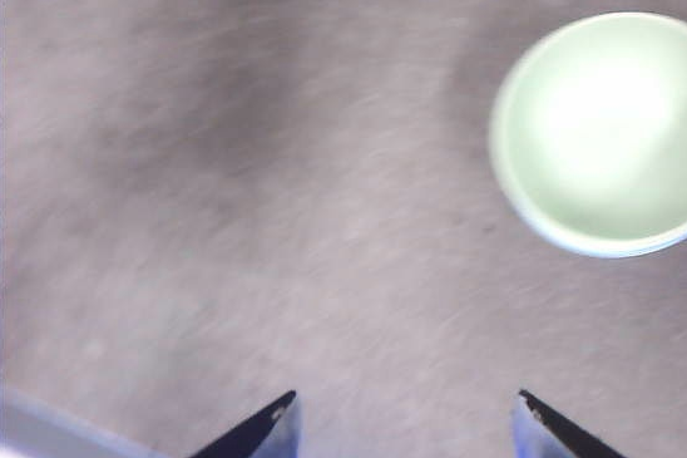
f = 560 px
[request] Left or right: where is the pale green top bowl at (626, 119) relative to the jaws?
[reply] right
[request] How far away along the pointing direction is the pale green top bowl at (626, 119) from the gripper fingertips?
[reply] 28.0 cm
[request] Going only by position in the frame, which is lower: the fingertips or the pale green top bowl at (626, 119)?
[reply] the fingertips
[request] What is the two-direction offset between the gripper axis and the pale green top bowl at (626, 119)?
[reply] right: 14.6 cm and up: 4.5 cm
